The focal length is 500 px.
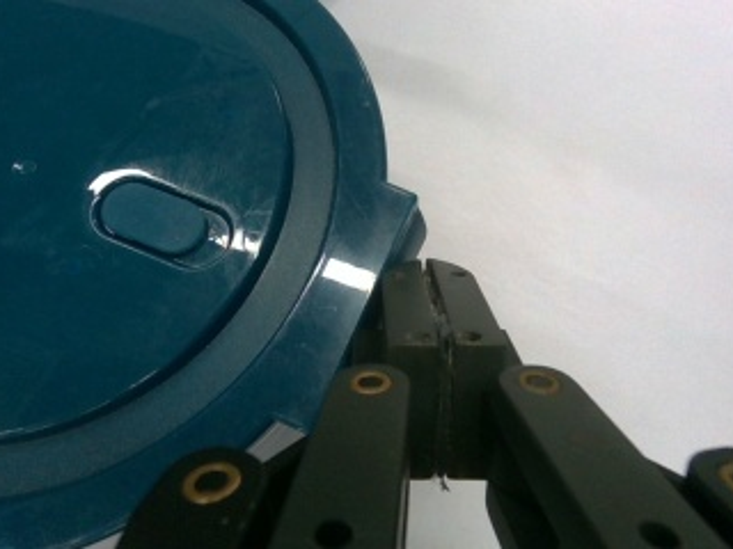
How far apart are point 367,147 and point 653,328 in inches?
4.61

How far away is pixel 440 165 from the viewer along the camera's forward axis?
0.19 metres

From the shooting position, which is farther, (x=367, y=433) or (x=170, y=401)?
(x=170, y=401)

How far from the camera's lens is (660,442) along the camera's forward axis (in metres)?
0.15

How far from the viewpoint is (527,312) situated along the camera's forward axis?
167 millimetres

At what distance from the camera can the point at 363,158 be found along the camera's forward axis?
0.387 ft

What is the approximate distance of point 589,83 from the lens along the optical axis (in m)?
0.20

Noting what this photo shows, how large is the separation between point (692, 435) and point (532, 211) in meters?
0.09

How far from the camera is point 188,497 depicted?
0.179 feet

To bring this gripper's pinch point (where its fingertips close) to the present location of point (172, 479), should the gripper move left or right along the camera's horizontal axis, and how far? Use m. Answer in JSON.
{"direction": "left", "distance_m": 0.034}

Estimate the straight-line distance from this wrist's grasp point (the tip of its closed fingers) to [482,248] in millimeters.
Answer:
70

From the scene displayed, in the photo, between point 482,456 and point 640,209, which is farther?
point 640,209

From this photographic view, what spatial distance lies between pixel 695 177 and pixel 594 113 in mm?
44

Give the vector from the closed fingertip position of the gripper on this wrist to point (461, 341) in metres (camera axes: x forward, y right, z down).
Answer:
(-0.034, 0.003, 0.004)

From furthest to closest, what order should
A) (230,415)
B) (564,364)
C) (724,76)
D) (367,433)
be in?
1. (724,76)
2. (564,364)
3. (230,415)
4. (367,433)

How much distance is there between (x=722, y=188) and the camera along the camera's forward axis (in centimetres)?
17.9

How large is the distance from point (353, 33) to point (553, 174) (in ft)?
0.33

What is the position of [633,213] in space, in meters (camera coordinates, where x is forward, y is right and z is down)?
(0.177, 0.097, -0.022)

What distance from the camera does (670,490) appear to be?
5.1 cm

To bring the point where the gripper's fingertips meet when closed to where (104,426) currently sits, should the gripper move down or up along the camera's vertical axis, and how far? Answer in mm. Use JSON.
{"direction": "down", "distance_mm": 22}

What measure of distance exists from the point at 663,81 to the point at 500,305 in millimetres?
118

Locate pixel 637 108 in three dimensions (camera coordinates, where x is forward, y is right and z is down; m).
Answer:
(0.191, 0.107, -0.065)

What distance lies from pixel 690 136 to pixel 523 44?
0.07 meters

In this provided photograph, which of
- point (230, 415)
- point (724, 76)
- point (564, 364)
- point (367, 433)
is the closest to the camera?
point (367, 433)

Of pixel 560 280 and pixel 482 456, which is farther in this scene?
pixel 560 280

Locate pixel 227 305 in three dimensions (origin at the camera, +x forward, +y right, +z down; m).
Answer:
(0.104, -0.029, 0.006)

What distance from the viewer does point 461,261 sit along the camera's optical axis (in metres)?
0.17
